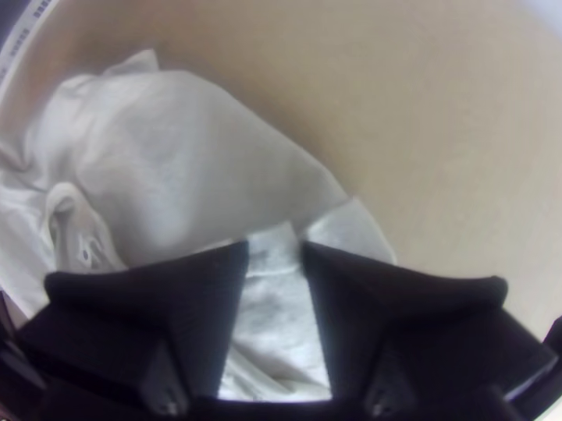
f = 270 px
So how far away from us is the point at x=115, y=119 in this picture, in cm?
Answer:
Estimated at 14cm.
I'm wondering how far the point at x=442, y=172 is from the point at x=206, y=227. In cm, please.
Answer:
Around 14cm.
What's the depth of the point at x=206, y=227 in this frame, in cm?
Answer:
Somewhere near 13cm.
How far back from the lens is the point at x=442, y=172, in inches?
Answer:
I'd estimate 6in.
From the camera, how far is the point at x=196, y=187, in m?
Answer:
It's 0.13m away.
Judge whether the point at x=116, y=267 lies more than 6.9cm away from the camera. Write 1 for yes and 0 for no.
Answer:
1
